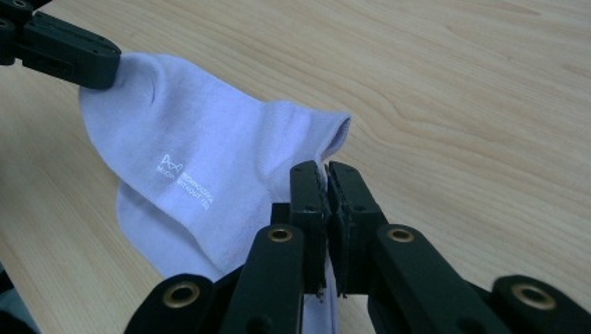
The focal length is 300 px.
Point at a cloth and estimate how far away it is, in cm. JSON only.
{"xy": [202, 146], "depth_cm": 16.9}
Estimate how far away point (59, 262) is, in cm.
19.4
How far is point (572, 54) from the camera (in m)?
0.227
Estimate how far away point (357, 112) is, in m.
0.225
